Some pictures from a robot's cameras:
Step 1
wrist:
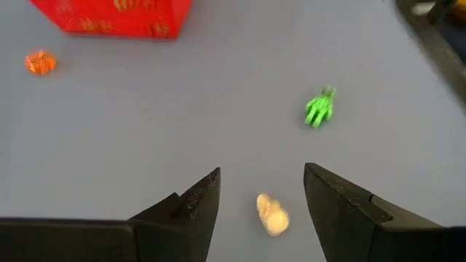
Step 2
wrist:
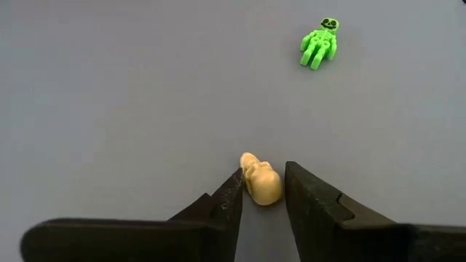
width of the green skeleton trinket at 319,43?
0.02 meters.
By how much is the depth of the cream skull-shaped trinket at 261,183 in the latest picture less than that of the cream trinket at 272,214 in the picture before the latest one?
0.04 meters.
